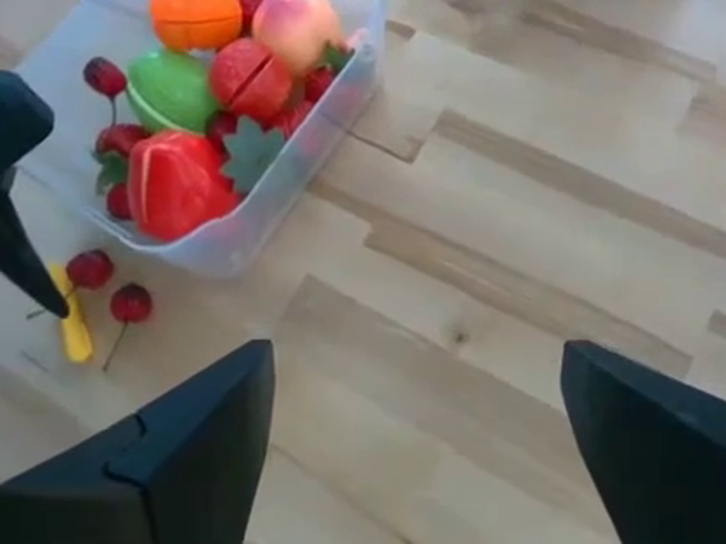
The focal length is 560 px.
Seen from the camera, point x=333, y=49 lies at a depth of 0.33 m.
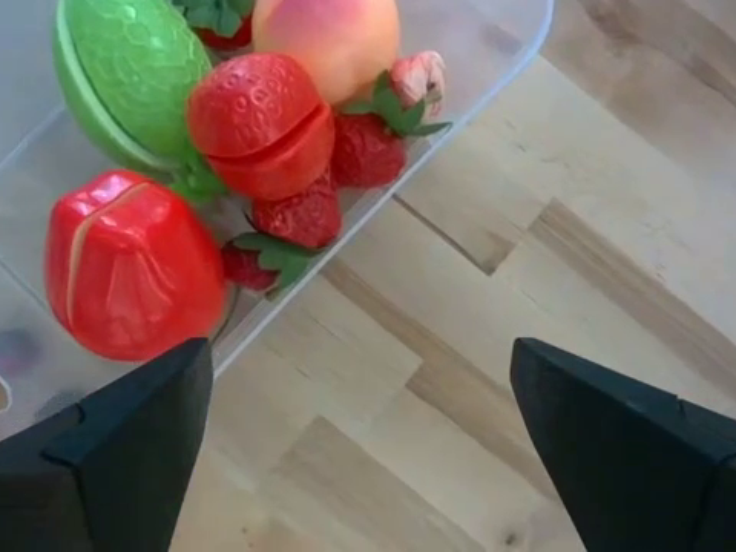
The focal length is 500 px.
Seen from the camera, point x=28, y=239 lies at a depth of 0.20 m.
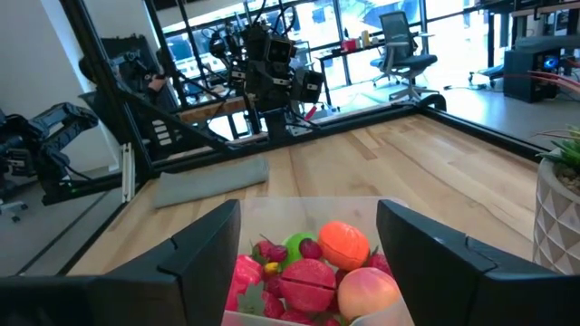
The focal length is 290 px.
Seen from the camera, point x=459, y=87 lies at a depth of 3.74 m.
